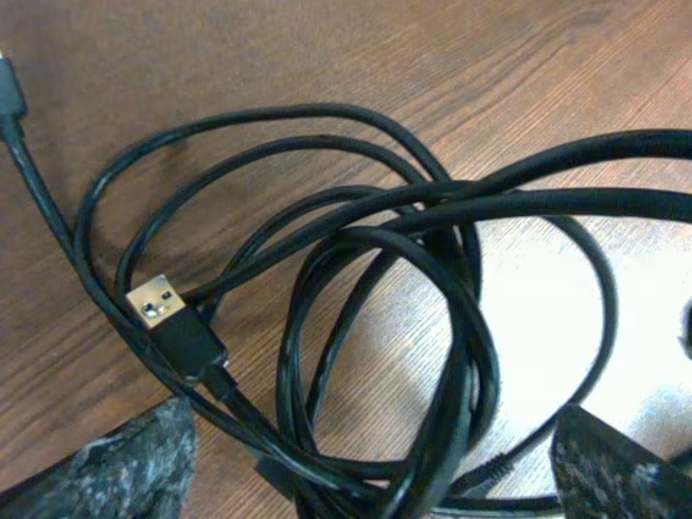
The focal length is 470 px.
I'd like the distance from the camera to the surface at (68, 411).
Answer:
about 7.4 inches
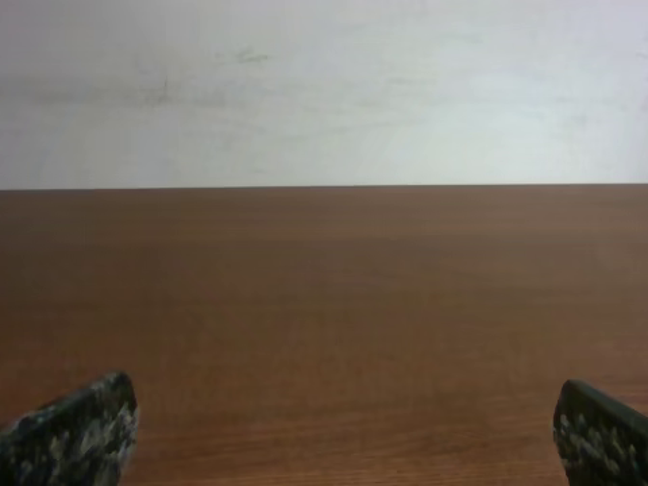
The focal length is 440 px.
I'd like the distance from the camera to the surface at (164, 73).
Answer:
about 21.9 inches
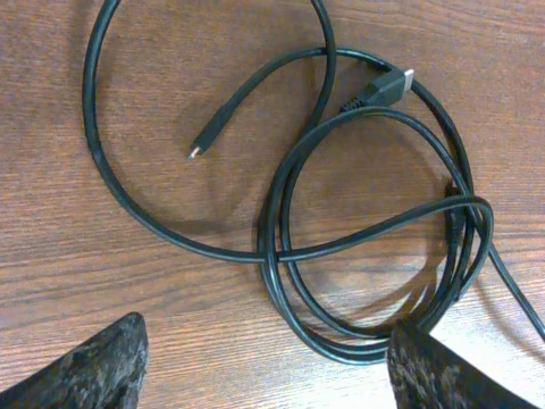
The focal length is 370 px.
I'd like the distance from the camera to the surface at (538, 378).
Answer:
about 10.8 inches
